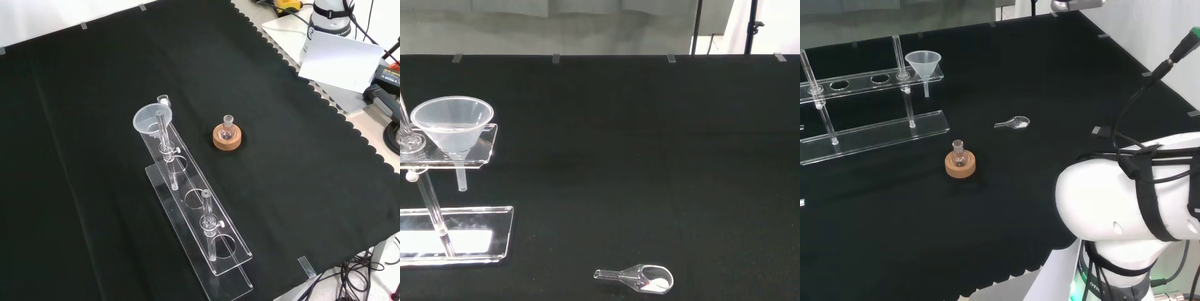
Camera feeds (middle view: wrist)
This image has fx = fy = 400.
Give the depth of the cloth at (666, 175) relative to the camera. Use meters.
The depth is 0.712m.
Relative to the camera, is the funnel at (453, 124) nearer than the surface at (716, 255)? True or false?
true
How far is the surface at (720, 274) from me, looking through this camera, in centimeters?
55.9cm.
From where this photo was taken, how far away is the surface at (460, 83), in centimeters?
It's roughly 93.7cm from the lens.
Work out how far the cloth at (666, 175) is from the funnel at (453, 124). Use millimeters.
Best guess: 376mm.
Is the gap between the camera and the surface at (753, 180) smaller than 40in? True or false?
true
